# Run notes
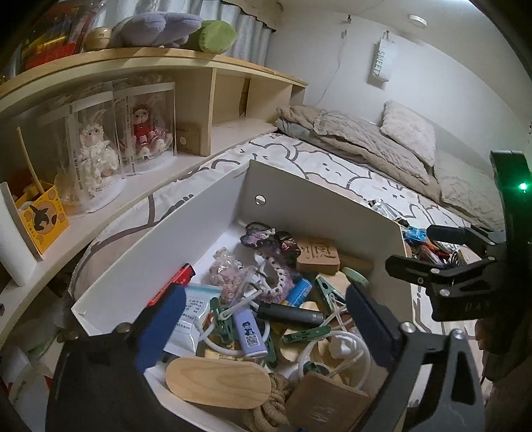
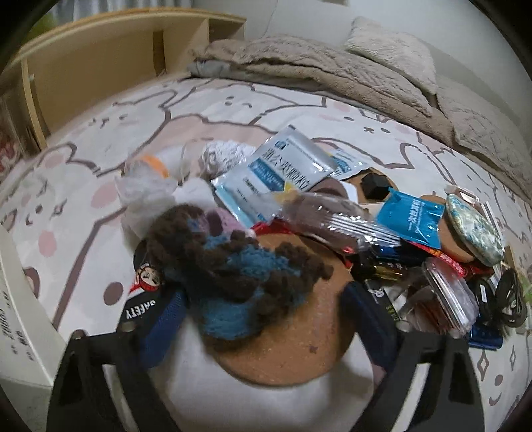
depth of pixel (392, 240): 14.0 centimeters
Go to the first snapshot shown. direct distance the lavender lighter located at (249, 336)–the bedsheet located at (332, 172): 65.5 centimeters
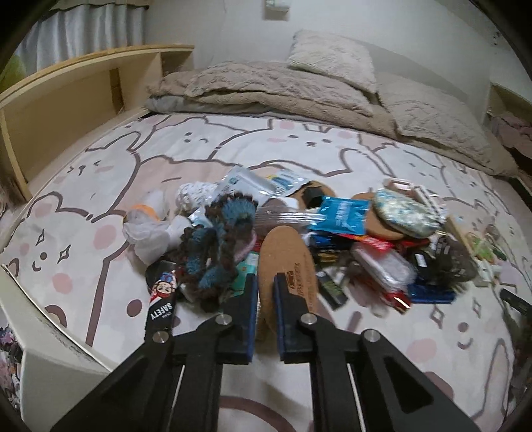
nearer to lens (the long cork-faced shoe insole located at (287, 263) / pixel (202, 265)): the long cork-faced shoe insole located at (287, 263)
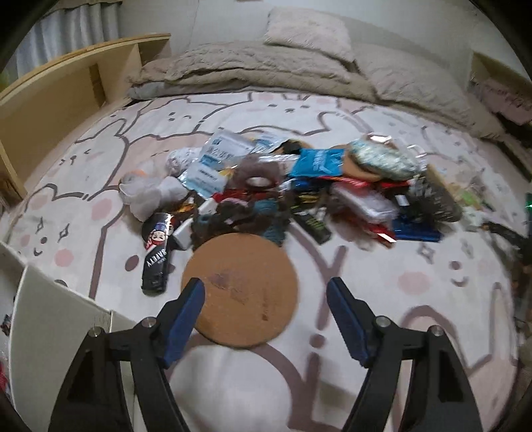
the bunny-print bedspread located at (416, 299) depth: 15.6 centimeters
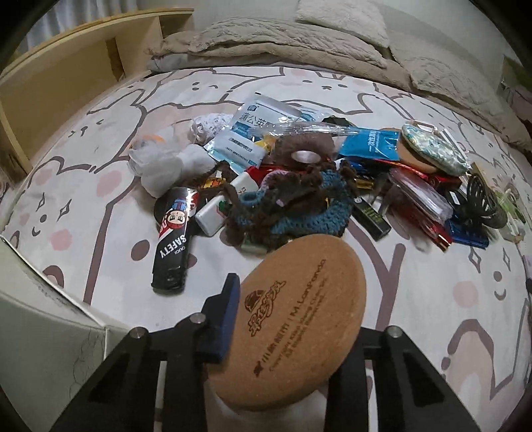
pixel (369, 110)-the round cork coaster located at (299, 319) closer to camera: the round cork coaster located at (299, 319)
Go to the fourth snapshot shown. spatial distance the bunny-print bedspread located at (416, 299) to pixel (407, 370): 7.4 centimeters
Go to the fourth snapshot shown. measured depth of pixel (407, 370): 11.3 centimeters
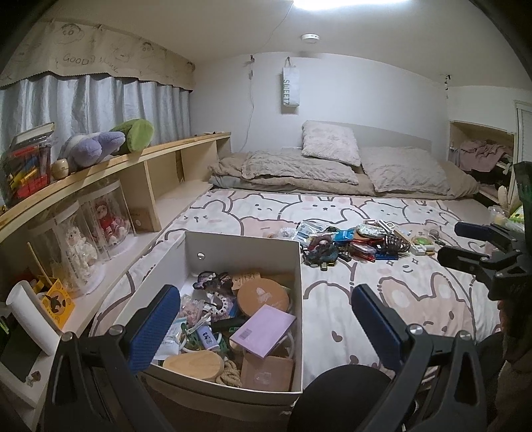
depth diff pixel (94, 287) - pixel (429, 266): -10.9 centimeters
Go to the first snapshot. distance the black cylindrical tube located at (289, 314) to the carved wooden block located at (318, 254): 11.0 centimeters
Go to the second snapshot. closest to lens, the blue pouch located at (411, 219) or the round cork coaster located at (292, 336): the round cork coaster
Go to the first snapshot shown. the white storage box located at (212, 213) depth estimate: 26.9 centimeters
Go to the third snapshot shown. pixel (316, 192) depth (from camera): 28.2 centimeters
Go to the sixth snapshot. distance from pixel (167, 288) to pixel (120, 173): 63.4 centimeters
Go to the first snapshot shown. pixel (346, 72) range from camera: 96.3 centimeters
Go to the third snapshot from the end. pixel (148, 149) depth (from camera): 34.1 centimeters
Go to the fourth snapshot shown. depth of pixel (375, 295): 16.6 centimeters
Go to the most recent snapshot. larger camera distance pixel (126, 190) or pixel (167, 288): pixel (126, 190)
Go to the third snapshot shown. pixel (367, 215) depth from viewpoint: 24.1 centimeters
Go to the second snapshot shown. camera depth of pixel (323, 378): 9.6 centimeters
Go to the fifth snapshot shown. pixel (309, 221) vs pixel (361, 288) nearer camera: pixel (361, 288)
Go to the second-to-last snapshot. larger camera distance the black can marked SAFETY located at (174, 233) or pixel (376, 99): pixel (376, 99)
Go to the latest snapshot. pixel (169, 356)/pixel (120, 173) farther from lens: pixel (120, 173)
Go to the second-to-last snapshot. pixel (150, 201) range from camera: 17.8 centimeters
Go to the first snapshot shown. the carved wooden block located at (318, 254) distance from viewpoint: 29.4 centimeters
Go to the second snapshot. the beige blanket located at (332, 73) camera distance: 45.1 centimeters
